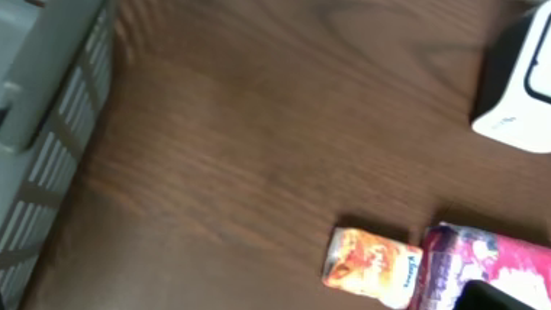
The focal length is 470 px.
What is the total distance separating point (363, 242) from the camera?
16.46 inches

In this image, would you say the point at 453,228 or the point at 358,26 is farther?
the point at 358,26

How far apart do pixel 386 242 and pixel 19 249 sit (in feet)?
0.96

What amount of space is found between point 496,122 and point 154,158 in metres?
0.32

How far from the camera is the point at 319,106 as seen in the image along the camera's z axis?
0.47 metres

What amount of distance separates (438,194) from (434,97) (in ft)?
0.33

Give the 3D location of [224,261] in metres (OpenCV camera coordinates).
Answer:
(-0.047, 0.094, 0.420)

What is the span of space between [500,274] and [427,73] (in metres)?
0.20

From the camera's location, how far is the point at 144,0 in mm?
445

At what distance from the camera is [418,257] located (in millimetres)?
420

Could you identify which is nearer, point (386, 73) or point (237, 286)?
point (237, 286)

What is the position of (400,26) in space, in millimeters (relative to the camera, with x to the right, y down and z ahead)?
(129, -134, 503)

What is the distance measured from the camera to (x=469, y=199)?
1.590ft

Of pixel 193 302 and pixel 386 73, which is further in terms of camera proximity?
pixel 386 73

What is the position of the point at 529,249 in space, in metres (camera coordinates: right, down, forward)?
(0.214, 0.080, 0.426)

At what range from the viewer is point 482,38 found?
1.715 feet

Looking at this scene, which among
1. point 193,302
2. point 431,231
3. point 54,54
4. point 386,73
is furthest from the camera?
point 386,73

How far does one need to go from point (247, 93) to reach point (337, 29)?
4.65 inches

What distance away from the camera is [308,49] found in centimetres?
47.5

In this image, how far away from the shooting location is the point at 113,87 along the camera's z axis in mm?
424

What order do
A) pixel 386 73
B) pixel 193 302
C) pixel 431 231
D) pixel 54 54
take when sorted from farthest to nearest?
pixel 386 73, pixel 431 231, pixel 193 302, pixel 54 54

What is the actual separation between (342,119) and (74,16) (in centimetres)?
32.2

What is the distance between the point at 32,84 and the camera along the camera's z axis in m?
0.17
